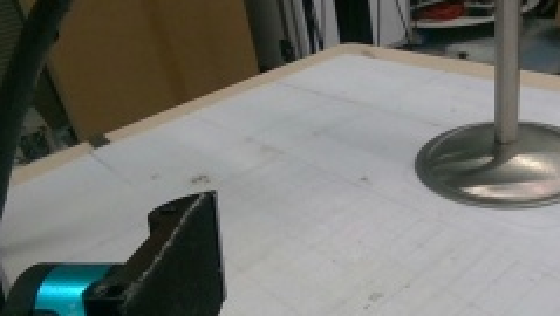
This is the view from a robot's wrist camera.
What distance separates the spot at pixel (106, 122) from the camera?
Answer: 6.1 feet
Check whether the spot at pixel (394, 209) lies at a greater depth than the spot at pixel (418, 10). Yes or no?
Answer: no
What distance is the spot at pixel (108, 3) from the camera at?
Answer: 5.8 feet
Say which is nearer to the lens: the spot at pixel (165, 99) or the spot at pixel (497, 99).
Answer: the spot at pixel (497, 99)
